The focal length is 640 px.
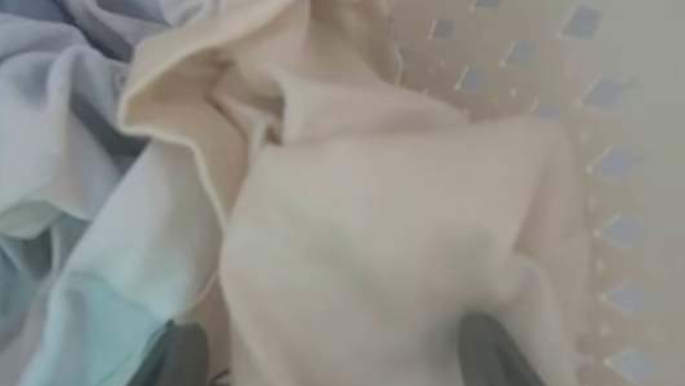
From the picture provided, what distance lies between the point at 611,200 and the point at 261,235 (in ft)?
0.237

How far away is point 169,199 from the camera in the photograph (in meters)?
0.103

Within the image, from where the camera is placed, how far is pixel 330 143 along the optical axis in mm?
98

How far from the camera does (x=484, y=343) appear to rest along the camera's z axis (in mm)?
95

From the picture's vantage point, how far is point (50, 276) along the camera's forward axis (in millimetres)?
118

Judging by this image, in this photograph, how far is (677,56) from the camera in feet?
0.386

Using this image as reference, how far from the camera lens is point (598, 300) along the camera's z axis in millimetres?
129

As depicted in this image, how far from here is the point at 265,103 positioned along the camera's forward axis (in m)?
0.109

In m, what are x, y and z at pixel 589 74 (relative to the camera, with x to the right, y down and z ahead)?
(0.048, -0.023, 0.125)

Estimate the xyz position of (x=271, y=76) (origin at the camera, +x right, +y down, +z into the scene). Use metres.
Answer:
(-0.012, -0.019, 0.106)

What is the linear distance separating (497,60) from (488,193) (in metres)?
0.045

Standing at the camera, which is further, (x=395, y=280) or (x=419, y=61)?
(x=419, y=61)

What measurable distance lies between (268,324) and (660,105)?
8.3cm

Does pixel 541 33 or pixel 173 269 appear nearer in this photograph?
pixel 173 269

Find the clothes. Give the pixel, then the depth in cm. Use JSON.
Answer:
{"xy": [352, 252], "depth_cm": 9.7}

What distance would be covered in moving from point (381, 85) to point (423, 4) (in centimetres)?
3.5

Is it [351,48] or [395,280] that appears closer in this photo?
[395,280]

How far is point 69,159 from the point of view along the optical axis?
0.110m
